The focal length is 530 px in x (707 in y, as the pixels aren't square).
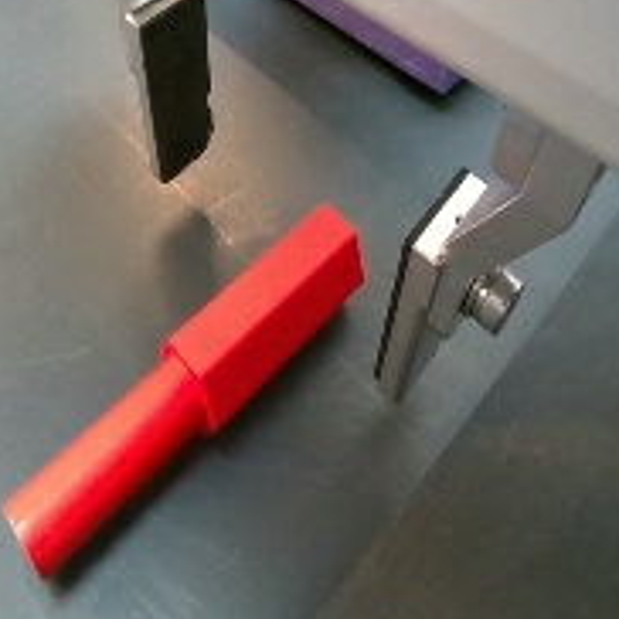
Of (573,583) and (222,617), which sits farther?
(222,617)

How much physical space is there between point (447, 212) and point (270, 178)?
83mm

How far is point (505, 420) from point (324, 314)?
0.048m

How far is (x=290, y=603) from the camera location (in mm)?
115

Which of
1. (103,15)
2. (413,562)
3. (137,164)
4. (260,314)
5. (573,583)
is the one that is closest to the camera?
(573,583)

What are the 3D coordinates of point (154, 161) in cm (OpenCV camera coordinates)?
(-5.1, -3.7, 17.3)

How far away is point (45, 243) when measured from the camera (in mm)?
160

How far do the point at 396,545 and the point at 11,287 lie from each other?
0.121 meters

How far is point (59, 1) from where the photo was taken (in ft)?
0.761

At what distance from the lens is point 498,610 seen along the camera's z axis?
0.085 metres

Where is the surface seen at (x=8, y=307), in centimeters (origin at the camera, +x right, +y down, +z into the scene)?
(-8.8, -0.1, 14.6)

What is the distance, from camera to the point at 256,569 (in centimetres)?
11.8

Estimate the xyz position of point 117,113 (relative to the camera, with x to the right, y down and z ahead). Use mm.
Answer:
(-72, -55, 196)

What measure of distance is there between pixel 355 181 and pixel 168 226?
65 millimetres

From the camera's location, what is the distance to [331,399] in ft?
0.470

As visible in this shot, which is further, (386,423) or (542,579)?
(386,423)

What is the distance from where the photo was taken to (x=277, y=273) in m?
0.136

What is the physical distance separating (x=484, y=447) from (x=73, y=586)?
0.095 m

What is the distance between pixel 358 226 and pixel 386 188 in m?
0.018

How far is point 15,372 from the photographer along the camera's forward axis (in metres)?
0.136

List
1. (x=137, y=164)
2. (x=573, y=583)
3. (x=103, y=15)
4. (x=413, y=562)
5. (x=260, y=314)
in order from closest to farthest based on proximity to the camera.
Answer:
(x=573, y=583), (x=413, y=562), (x=260, y=314), (x=137, y=164), (x=103, y=15)

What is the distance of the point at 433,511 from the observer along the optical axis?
112 mm

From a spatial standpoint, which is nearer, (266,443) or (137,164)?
(266,443)
